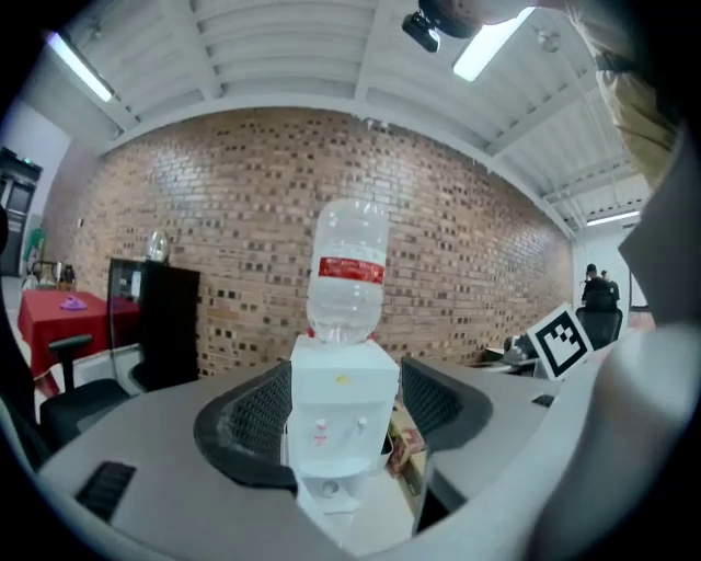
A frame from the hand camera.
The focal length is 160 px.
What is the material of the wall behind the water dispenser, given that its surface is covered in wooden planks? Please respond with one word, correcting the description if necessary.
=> Brick
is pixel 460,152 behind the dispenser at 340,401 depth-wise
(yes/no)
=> Yes
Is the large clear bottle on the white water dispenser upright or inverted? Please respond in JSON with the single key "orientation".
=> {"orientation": "inverted"}
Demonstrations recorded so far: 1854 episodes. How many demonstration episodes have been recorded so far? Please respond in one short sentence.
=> A total of 1854 episodes have been recorded so far.
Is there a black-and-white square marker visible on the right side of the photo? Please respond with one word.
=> Yes
